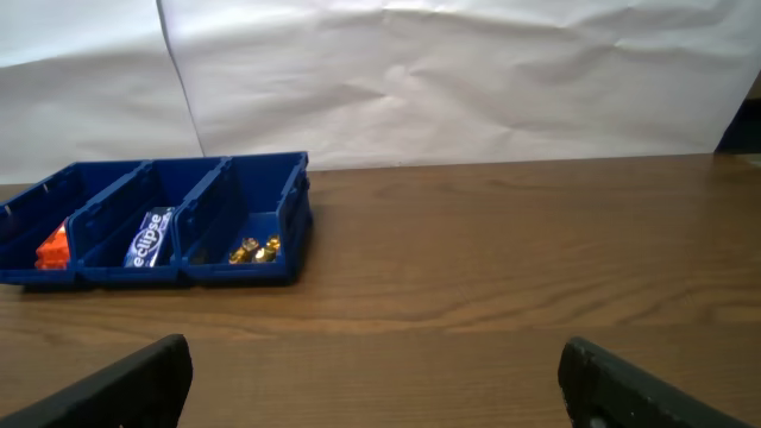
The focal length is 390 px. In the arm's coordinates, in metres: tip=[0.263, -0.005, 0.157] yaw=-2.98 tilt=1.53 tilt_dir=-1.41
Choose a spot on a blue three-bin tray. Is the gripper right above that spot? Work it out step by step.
Blue three-bin tray: at (236, 196)
Spot straight below the gripper: below the picture
Error right in the picture ~ -0.185 m
Error up in the picture ~ 0.344 m
Picture right, in the arm's axes = (cos(yaw), sin(yaw)) = (cos(-2.98), sin(-2.98)) = (-0.987, -0.161)
Picture up, in the arm's axes = (-sin(yaw), cos(yaw)) = (0.161, -0.987)
Move = error right * picture right + error up * picture up = -0.185 * (-0.987, -0.161) + 0.344 * (0.161, -0.987) = (0.238, -0.310) m
New position = tip + move = (0.263, -0.005) + (0.238, -0.310) = (0.501, -0.315) m
Length of the move = sqrt(0.238**2 + (-0.310)**2) = 0.391 m
Lined up (within 0.02 m)? 0.391 >= 0.02, so no
